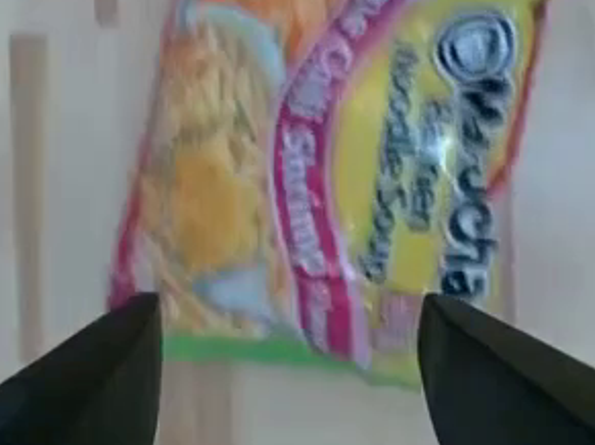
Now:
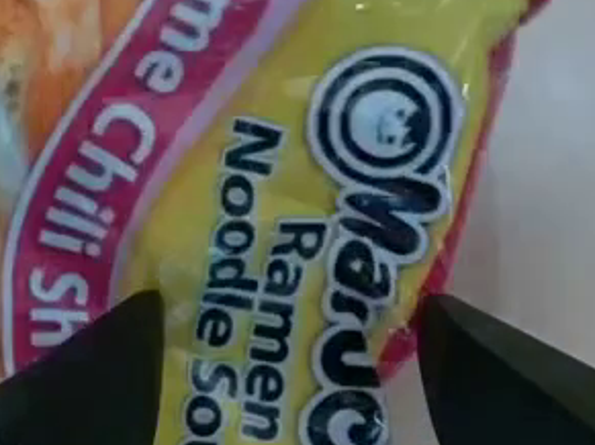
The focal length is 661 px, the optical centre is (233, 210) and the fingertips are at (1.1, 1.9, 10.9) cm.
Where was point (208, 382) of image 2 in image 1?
[388, 199]
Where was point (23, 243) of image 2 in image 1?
[282, 115]
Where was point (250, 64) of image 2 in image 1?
[403, 19]
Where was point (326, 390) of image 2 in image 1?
[460, 202]
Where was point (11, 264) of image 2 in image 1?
[274, 127]
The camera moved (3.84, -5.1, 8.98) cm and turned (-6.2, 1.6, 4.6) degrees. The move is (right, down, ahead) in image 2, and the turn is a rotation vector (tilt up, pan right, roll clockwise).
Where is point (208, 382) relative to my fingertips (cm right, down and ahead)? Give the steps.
In image 1: (388, 199)
Lens distortion: small
With the camera's turn undone = (388, 199) rotated by (6.2, -1.6, -4.6) degrees = (366, 116)
Disparity in y = 116 - 382 = -266 px
Pixels from centre = 116 - 210 = -94 px
Depth = (focal length × move down - pixels from centre × move ahead) / disparity = (661 × (-5.1) - (-94) × 8.98) / (-266) = (-3371.1 - (-844.12)) / (-266) = -2526.98 / (-266) = 9.5 cm
Right of the camera = (x - centre x) × depth / focal length = (208 - 233) × 9.5 / 661 = -0.4 cm
Down from the camera = (y - centre y) × depth / focal length = (382 - 210) × 9.5 / 661 = 2.5 cm
Offset = (right, down, depth) - fingertips = (-0.4, 2.5, 9.5) - (1.1, 1.9, 10.9) = (-1.5, 0.6, -1.4) cm
Between the fingers? yes
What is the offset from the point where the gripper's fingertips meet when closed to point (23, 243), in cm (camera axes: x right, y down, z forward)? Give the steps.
In image 1: (282, 115)
Lens distortion: small
With the camera's turn undone = (282, 115) rotated by (6.2, -1.6, -4.6) degrees = (254, 38)
Disparity in x = 254 - 23 = 231 px
Pixels from centre = 254 - 233 = 21 px
Depth = (focal length × move right - pixels from centre × move ahead) / disparity = (661 × 3.84 - 21 × 8.98) / 231 = (2538.24 - 188.58) / 231 = 2349.66 / 231 = 10.2 cm
Right of the camera = (x - centre x) × depth / focal length = (23 - 233) × 10.2 / 661 = -3.2 cm
Down from the camera = (y - centre y) × depth / focal length = (243 - 210) × 10.2 / 661 = 0.5 cm
Offset = (right, down, depth) - fingertips = (-3.2, 0.5, 10.2) - (1.1, 1.9, 10.9) = (-4.3, -1.4, -0.7) cm
Between the fingers? maybe
